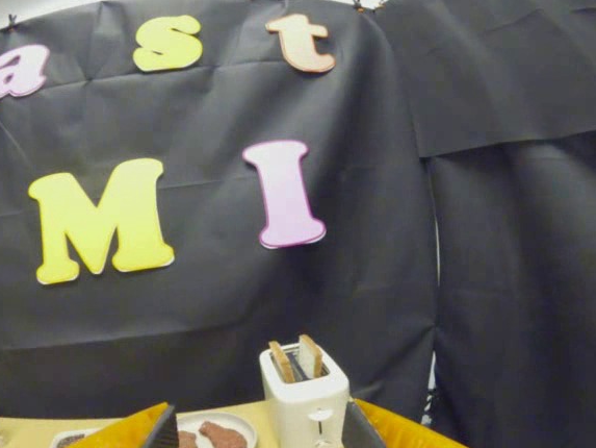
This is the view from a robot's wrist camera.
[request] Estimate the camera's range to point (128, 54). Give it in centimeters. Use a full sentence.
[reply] The depth of point (128, 54) is 78.5 centimeters.
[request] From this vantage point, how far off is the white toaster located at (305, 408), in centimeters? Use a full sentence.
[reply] Along the camera's viewing axis, the white toaster located at (305, 408) is 44.7 centimeters out.
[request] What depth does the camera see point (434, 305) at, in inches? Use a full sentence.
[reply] Seen from the camera, point (434, 305) lies at a depth of 40.0 inches.
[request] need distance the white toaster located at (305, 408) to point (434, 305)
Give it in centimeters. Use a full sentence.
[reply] The Euclidean distance from the white toaster located at (305, 408) to point (434, 305) measures 72.1 centimeters.
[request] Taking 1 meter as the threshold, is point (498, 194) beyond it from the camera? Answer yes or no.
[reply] no
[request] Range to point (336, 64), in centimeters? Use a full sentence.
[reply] From the lens, point (336, 64) is about 101.2 centimeters away.
